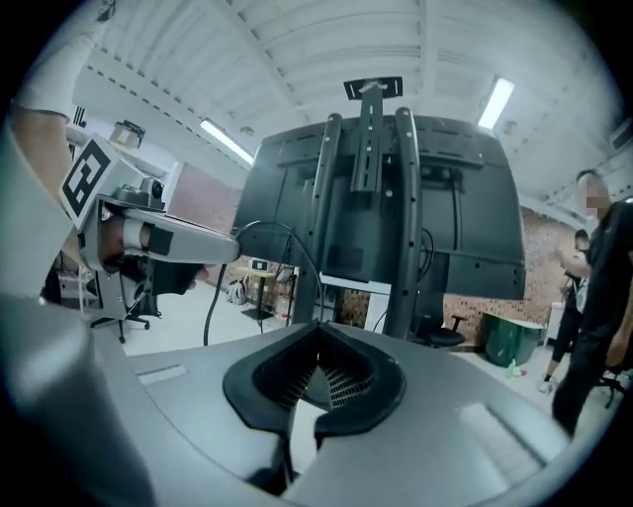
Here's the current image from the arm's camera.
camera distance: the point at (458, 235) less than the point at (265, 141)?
yep

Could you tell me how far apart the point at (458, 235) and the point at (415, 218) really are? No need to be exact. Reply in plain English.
Best guess: 20 cm.

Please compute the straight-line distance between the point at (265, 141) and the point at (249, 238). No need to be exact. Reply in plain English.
I get 58 cm.

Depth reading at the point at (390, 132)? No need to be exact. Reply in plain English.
The depth is 35 cm.

